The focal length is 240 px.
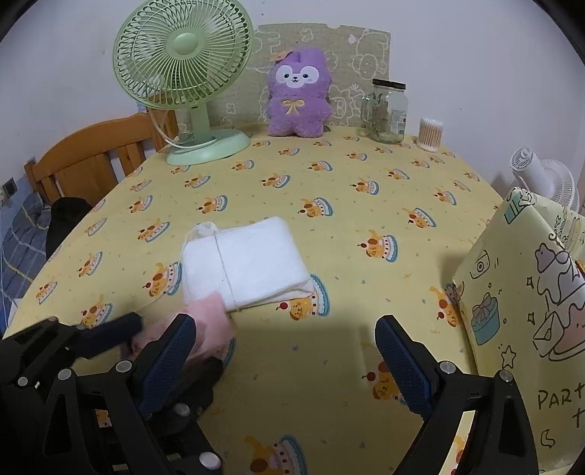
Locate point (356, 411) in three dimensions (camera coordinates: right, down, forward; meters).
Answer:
(0.036, 0.094, 0.099)

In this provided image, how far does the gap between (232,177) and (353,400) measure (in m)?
0.30

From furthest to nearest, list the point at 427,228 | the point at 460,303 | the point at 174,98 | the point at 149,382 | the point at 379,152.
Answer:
1. the point at 379,152
2. the point at 174,98
3. the point at 427,228
4. the point at 460,303
5. the point at 149,382

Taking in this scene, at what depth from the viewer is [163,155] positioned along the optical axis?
44.0 cm

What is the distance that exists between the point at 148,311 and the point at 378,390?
169mm

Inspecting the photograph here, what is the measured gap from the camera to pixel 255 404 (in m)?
0.10

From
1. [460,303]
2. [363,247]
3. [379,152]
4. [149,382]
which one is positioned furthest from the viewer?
[379,152]

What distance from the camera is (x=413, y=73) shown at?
1.406 ft

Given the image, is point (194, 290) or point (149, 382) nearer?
point (149, 382)

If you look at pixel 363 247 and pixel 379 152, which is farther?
pixel 379 152

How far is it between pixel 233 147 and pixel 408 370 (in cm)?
42.5

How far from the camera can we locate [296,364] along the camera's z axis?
124mm

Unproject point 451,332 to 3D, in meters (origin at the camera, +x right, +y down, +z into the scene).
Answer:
(0.115, 0.066, 0.131)

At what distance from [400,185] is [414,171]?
0.249ft

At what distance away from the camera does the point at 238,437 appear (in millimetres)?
88

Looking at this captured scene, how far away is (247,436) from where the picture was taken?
0.293 ft

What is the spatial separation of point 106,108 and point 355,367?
860mm

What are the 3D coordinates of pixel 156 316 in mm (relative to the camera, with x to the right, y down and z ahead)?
(-101, 58, 148)

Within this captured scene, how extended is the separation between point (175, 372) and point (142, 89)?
36.3cm

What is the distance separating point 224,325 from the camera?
13.4 cm

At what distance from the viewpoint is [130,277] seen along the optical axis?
17.7 cm

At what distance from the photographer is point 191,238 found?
17.1cm

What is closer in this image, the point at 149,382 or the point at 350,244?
the point at 149,382
